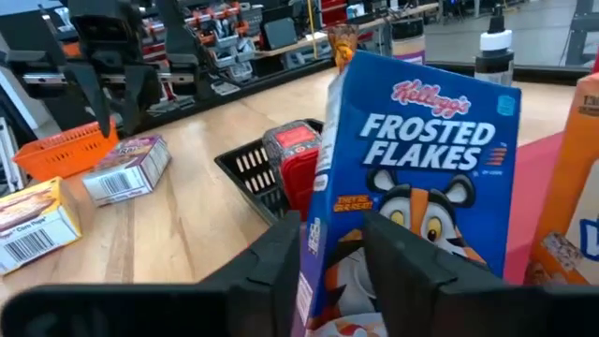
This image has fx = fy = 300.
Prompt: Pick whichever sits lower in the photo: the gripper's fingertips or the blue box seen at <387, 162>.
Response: the gripper's fingertips

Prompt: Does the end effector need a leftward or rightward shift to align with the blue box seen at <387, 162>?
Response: right

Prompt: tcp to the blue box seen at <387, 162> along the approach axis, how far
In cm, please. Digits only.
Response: 0.7

